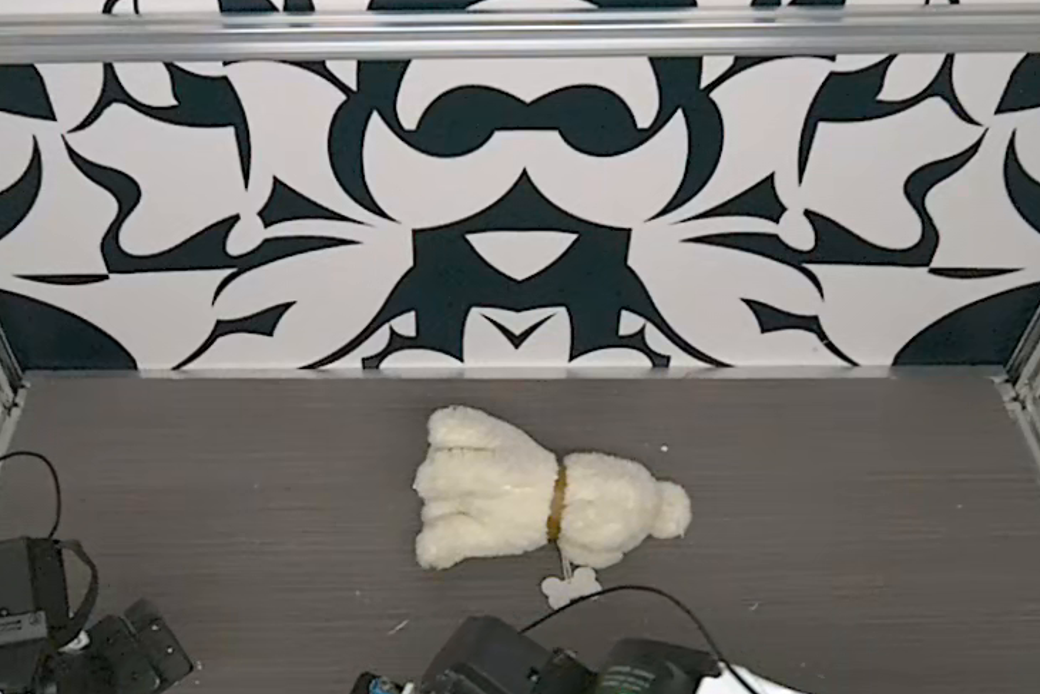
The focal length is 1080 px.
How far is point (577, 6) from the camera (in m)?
0.944
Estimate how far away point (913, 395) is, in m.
1.251
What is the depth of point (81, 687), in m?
0.715
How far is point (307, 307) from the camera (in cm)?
120.2
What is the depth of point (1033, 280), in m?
1.189
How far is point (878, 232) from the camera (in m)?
1.140
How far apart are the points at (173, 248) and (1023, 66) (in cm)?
84.7
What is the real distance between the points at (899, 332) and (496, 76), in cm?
56.7
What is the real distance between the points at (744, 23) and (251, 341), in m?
0.618
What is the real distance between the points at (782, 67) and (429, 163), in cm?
34.3
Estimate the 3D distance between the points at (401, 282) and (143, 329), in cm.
29.8
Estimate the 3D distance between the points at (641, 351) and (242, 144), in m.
0.501
